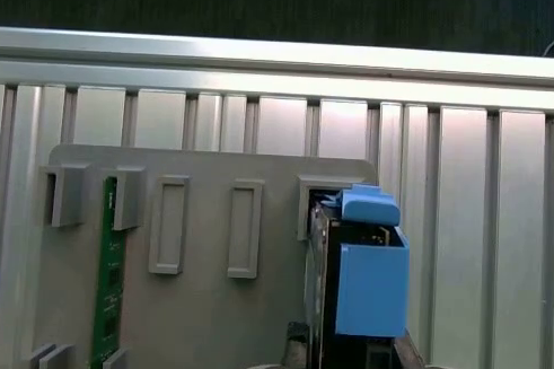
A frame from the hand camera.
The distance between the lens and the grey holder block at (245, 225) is 27 centimeters.
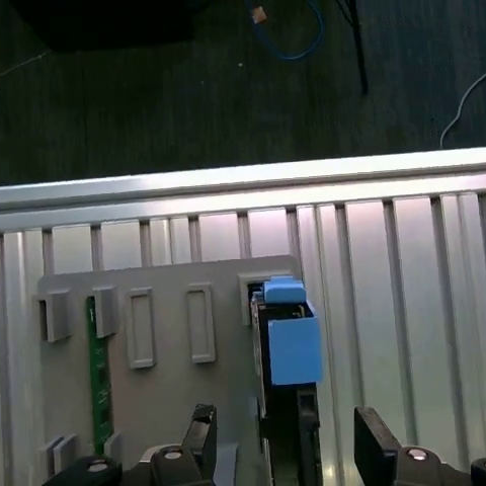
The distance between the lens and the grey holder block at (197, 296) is 30 centimeters.
